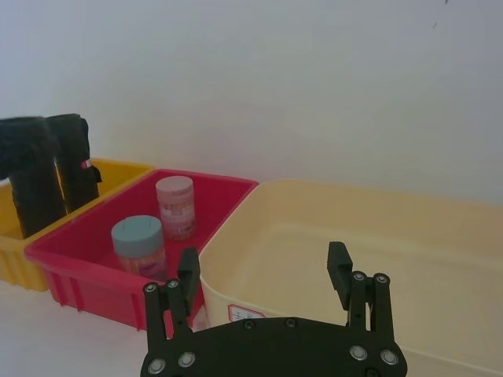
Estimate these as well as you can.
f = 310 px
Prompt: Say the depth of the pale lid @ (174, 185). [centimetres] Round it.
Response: 41 centimetres

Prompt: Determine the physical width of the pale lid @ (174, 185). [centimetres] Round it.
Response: 5 centimetres

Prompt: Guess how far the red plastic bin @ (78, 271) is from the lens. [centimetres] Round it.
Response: 28 centimetres

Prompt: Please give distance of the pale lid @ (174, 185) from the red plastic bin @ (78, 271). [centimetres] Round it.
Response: 16 centimetres

